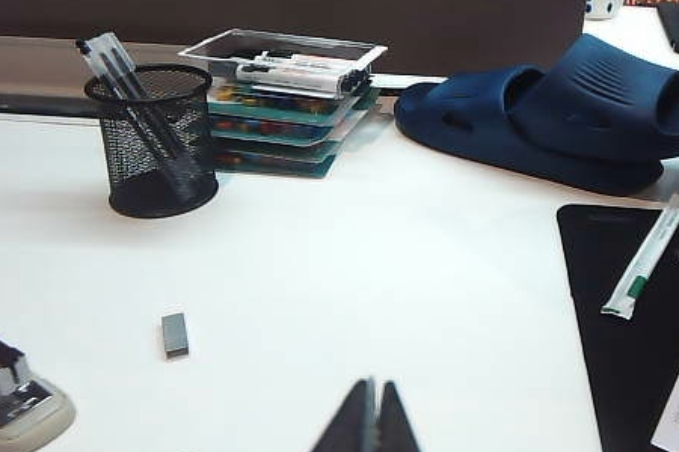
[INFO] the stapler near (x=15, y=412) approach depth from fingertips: 15 cm
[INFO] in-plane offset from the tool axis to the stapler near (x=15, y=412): 21 cm to the left, 22 cm down
